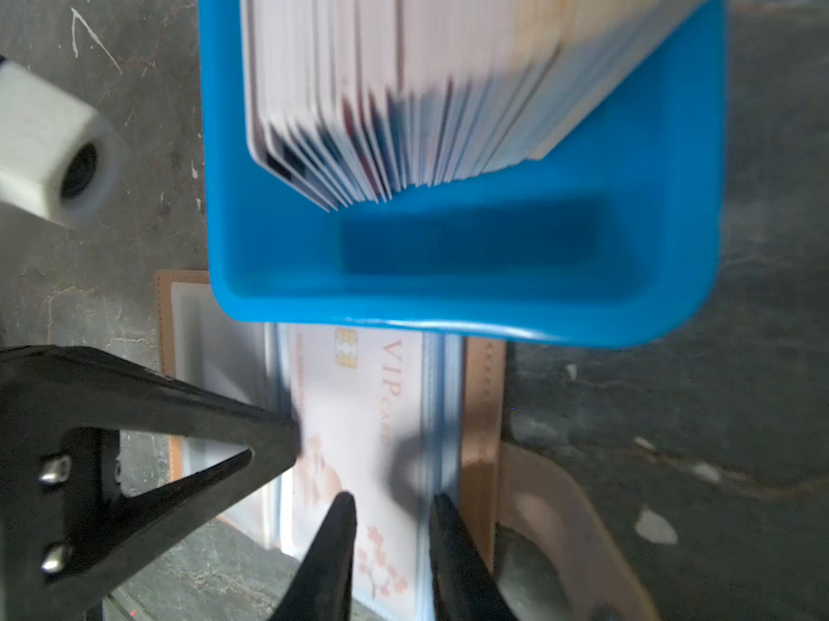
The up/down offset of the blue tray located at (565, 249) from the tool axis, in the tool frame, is 0.063m up.
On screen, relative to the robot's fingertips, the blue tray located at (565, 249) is higher.
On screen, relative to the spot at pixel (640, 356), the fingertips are lower.
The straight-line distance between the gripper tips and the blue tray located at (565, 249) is 0.077m.
